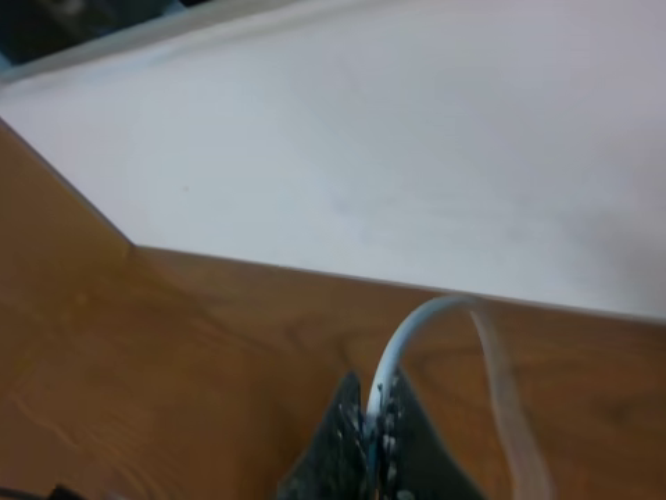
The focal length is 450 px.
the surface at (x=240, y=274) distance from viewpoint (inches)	30.6
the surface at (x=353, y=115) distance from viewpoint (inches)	16.4
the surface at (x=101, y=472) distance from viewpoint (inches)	24.0
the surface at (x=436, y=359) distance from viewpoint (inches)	20.3
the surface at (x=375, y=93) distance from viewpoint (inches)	15.1
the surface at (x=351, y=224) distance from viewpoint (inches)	21.7
